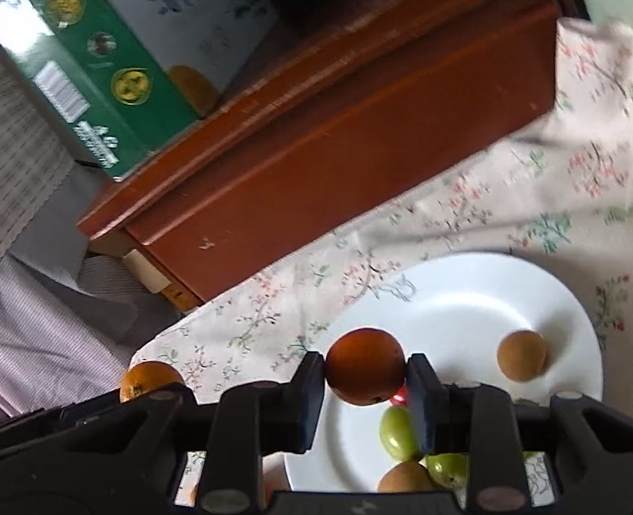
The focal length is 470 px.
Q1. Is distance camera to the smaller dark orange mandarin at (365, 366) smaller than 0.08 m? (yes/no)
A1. no

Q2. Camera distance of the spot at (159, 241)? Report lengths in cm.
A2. The depth is 44 cm.

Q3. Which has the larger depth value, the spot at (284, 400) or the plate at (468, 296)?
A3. The farther one is the plate at (468, 296).

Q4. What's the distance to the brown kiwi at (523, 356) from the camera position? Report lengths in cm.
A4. The depth is 22 cm.

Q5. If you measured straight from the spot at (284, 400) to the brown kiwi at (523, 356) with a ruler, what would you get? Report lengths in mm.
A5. Looks like 167 mm.

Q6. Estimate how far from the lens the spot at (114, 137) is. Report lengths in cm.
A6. Roughly 36 cm from the viewpoint.

